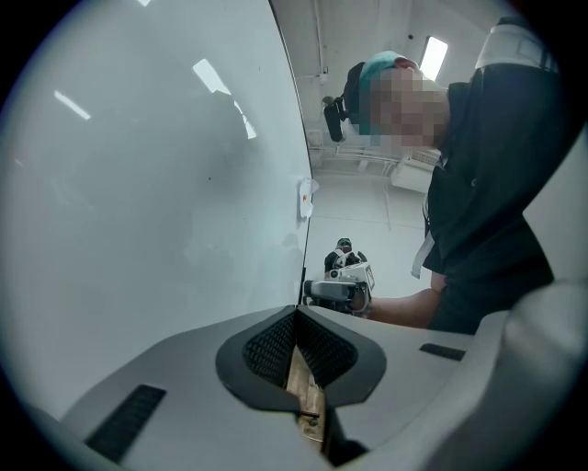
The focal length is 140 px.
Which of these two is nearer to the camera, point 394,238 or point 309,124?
point 309,124

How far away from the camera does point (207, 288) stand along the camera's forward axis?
0.477 ft

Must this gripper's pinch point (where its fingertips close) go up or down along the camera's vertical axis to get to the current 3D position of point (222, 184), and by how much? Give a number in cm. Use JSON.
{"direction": "up", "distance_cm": 11.7}

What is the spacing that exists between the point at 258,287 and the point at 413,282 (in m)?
2.61

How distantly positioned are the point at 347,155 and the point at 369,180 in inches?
28.70

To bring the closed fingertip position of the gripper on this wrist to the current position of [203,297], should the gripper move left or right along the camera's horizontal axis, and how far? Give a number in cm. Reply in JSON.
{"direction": "left", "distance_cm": 11.5}

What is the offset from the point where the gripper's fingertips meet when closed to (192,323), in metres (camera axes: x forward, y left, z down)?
(0.010, 0.122, 0.045)

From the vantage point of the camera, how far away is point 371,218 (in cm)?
219.0

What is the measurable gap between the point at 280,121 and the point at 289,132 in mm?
81

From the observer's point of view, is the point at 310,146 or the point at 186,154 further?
the point at 310,146

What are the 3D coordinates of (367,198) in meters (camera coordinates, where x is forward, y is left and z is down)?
(2.307, -1.341, -0.678)

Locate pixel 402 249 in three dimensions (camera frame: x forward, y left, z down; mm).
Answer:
(1969, -1815, 238)

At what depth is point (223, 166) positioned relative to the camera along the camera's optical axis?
0.15 m

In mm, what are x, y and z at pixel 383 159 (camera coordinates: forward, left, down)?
(1973, -1537, -1307)

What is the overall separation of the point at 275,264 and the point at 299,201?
0.30 m

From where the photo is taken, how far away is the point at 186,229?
11.6 centimetres

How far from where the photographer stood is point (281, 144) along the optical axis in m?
0.32

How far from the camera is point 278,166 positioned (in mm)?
322

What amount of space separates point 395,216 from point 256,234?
2684mm

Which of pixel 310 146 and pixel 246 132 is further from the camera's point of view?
pixel 310 146

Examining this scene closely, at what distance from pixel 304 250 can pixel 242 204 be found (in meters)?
0.65

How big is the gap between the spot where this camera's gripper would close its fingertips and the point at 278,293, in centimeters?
34.7

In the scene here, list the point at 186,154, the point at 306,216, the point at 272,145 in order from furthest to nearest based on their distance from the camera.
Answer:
1. the point at 306,216
2. the point at 272,145
3. the point at 186,154

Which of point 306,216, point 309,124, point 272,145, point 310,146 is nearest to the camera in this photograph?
point 272,145

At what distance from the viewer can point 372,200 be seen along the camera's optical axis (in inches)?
90.01

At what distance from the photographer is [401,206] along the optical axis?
2.18 meters

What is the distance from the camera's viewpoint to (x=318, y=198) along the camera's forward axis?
2414 mm
